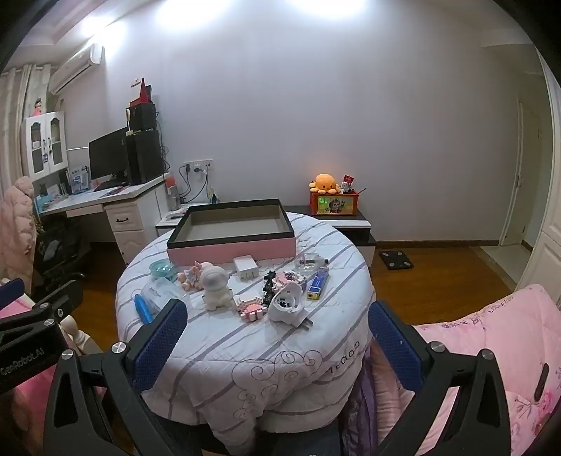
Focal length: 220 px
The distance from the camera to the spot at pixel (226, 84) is 1.238 m.
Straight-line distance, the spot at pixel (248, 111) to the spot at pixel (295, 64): 0.509 m.
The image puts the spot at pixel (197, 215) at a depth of 0.632 m.
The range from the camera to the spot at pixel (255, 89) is 1.261 m.
